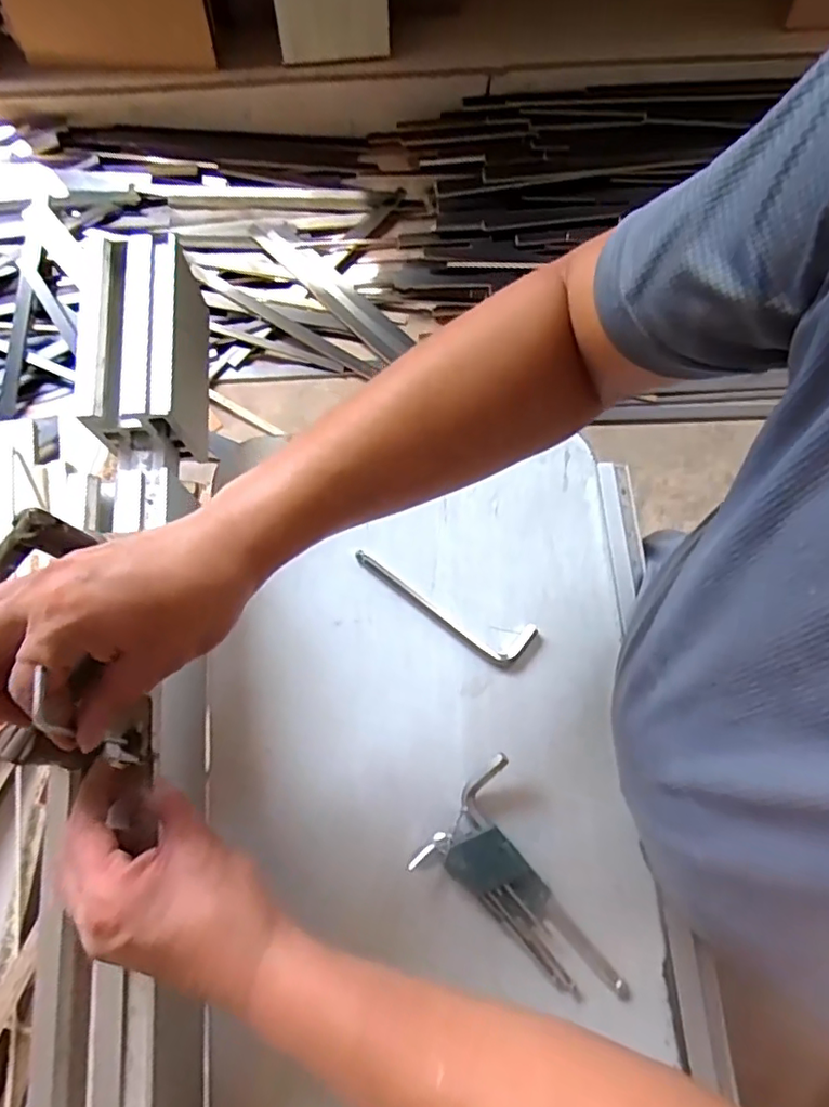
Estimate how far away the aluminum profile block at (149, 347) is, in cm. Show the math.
Opposite edges: (141, 235), (141, 443)
Actual size ≈ 17.2 cm
Size in the image = 443 - 235 = 208 px
Focal length ≈ 650 px
Distance = focal length * actual size / size in the image = 650 * 17.2 / 208 = 53.8 cm
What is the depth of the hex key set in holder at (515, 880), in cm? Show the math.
Opposite edges: (495, 756), (627, 1002)
Actual size ≈ 20.0 cm
Size in the image = sqrt((627 - 495)^2 + (1002 - 756)^2) = 279 px
Distance = focal length * actual size / size in the image = 650 * 20.0 / 279 = 46.6 cm
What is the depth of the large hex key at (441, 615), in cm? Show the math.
Opposite edges: (355, 559), (537, 638)
Actual size ≈ 16.0 cm
Size in the image = sqrt((537 - 355)^2 + (638 - 559)^2) = 198 px
Distance = focal length * actual size / size in the image = 650 * 16.0 / 198 = 52.5 cm
